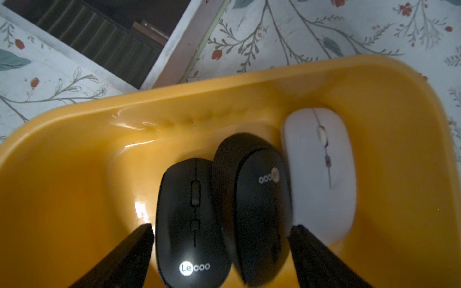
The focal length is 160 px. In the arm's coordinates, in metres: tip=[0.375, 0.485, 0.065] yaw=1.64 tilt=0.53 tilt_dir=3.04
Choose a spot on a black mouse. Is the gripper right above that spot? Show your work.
Black mouse: at (194, 263)
Where the gripper would land: (225, 233)
Gap right in the image: about -0.019 m
Gap up in the image: about -0.023 m
Image right, in the arm's axes = (cos(yaw), sin(yaw)) = (cos(1.64), sin(1.64)) = (-0.069, 0.998)
Image up, in the arm's axes = (-sin(yaw), cos(yaw)) = (-0.998, -0.069)
Move = gap right * image right + gap up * image up = -0.019 * (-0.069, 0.998) + (-0.023) * (-0.998, -0.069) = (0.024, -0.017) m
Target = tip + move = (0.375, 0.485) + (0.024, -0.017) = (0.399, 0.468) m
Distance to move = sqrt(0.024^2 + (-0.017)^2) = 0.029 m
Lined up (within 0.02 m)? 0.029 >= 0.02, so no
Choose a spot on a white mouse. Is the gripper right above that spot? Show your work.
White mouse: at (317, 149)
Where the gripper would land: (225, 233)
Gap right in the image: about 0.074 m
Gap up in the image: about 0.047 m
Image right, in the arm's axes = (cos(yaw), sin(yaw)) = (cos(1.64), sin(1.64)) = (-0.069, 0.998)
Image up, in the arm's axes = (-sin(yaw), cos(yaw)) = (-0.998, -0.069)
Move = gap right * image right + gap up * image up = 0.074 * (-0.069, 0.998) + 0.047 * (-0.998, -0.069) = (-0.052, 0.071) m
Target = tip + move = (0.375, 0.485) + (-0.052, 0.071) = (0.323, 0.556) m
Distance to move = sqrt((-0.052)^2 + 0.071^2) = 0.088 m
Lined up (within 0.02 m)? 0.088 >= 0.02, so no
